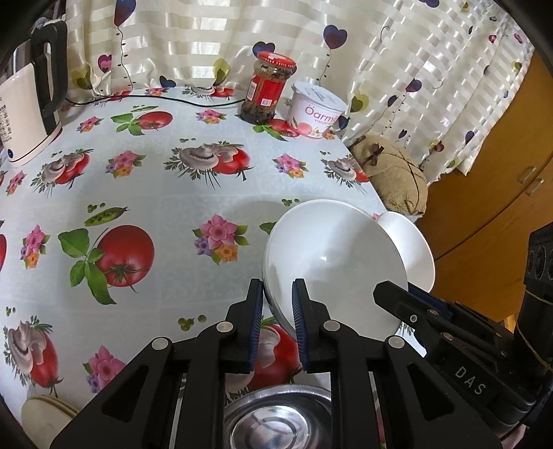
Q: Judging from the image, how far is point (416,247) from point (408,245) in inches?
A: 0.5 in.
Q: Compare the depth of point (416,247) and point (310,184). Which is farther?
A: Point (310,184).
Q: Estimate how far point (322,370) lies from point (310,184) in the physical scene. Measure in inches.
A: 10.8 in.
